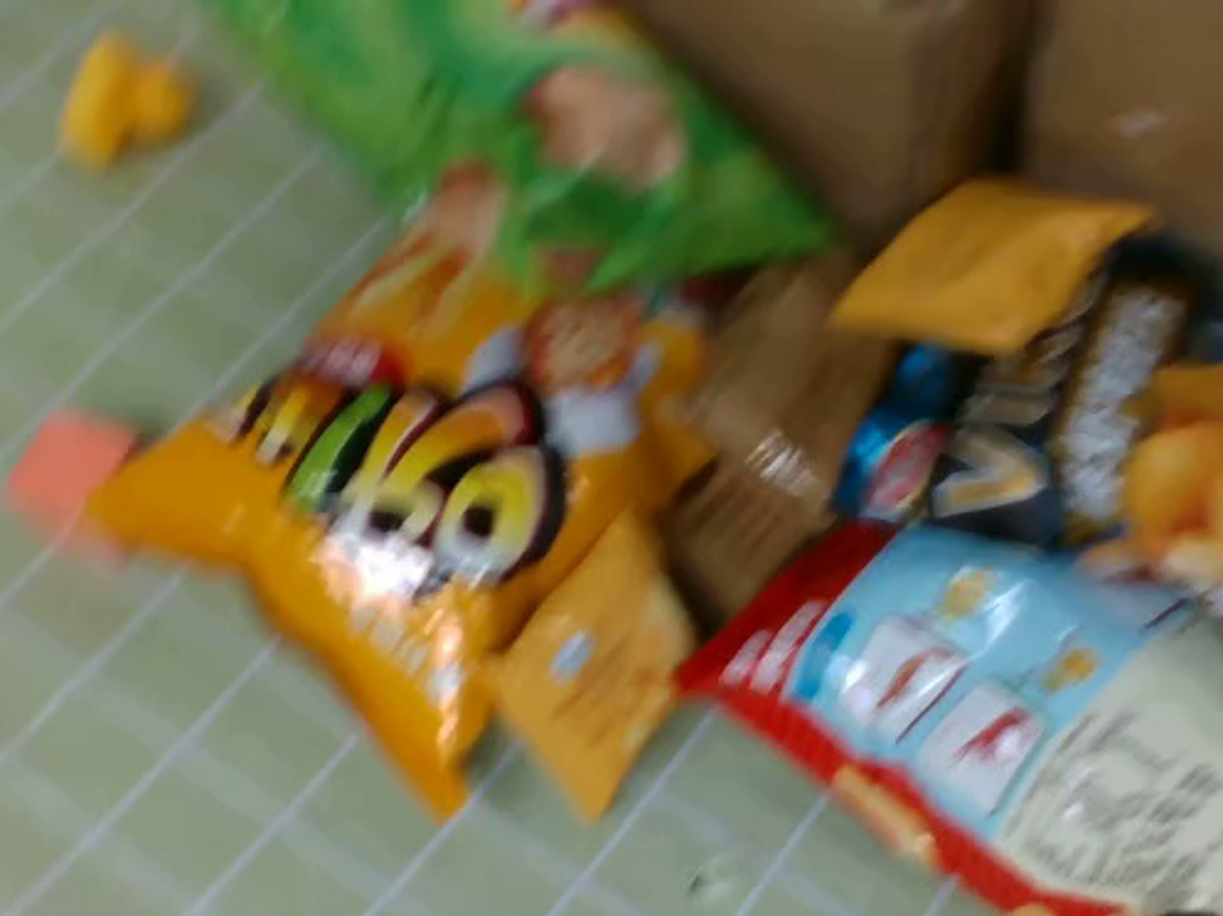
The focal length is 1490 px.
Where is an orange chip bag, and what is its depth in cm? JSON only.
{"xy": [399, 491], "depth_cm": 47.5}
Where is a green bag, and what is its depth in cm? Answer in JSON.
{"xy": [530, 116], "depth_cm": 44.0}
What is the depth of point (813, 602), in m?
0.47
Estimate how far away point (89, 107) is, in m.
0.63
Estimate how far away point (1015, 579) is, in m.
0.46
